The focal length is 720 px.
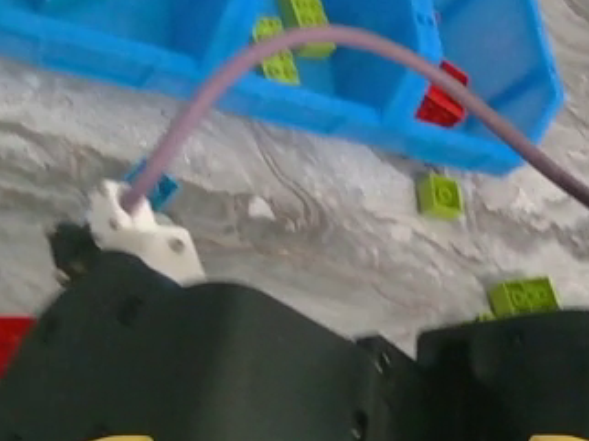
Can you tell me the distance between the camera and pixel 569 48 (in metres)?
0.883

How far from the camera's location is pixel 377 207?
598mm

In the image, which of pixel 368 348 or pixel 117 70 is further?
pixel 117 70

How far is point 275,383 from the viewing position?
0.469 feet

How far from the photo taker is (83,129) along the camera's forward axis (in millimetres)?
487

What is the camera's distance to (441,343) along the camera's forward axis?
197mm

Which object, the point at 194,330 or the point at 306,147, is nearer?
the point at 194,330

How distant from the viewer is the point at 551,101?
0.611 metres

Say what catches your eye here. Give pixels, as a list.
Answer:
- bin (258, 85)

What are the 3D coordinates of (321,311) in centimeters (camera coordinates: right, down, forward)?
(2.0, 6.7, 52.7)

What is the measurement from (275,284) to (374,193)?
0.451 ft

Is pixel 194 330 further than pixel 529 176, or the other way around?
pixel 529 176

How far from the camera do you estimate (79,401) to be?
15.1 cm

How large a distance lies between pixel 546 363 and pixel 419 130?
1.394 ft

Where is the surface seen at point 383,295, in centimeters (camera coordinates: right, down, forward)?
(7.0, 5.9, 56.4)

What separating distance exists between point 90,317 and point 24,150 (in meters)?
0.328

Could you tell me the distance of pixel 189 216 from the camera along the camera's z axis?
50.2 cm

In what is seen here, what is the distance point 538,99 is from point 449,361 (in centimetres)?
48.5
